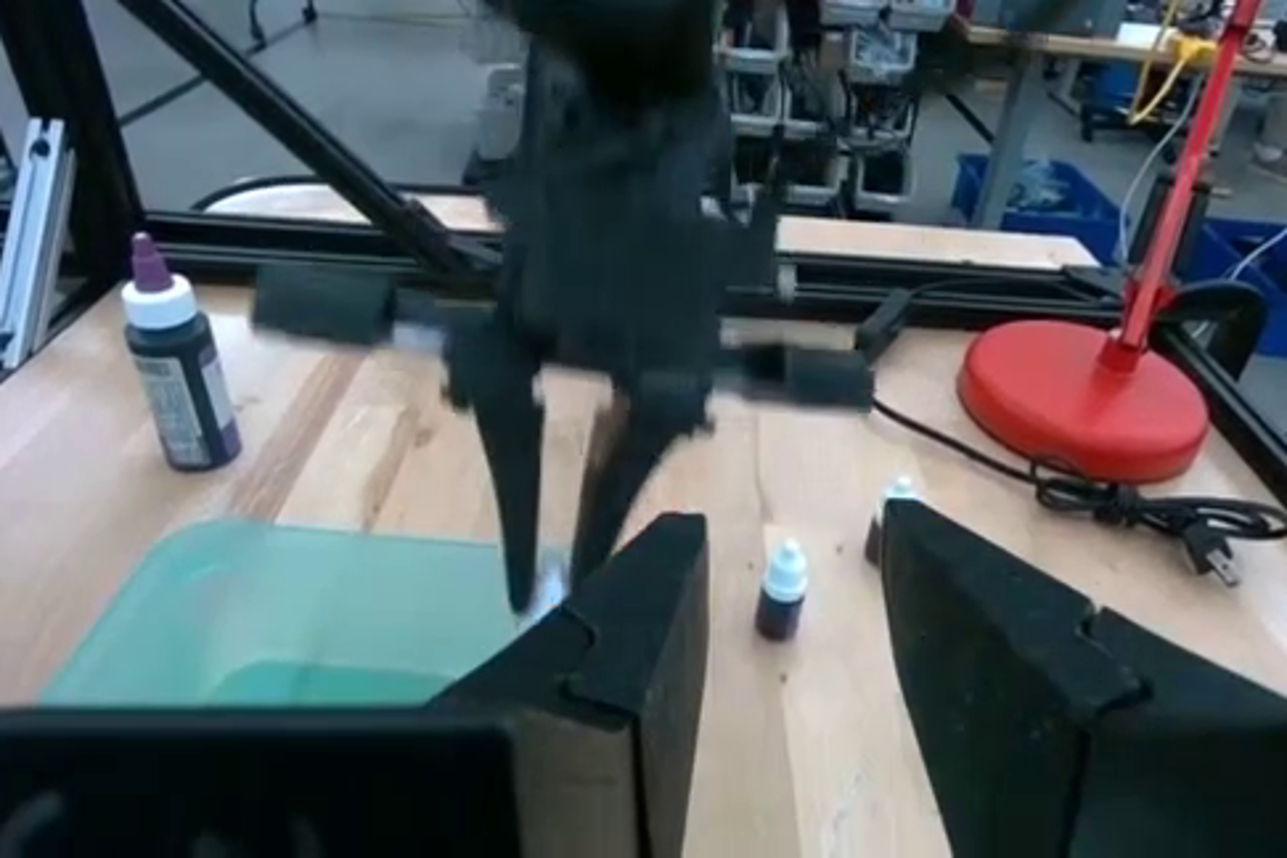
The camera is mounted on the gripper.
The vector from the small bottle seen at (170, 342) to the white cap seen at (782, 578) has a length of 29.1 cm.
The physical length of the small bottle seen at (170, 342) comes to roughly 11.6 cm.
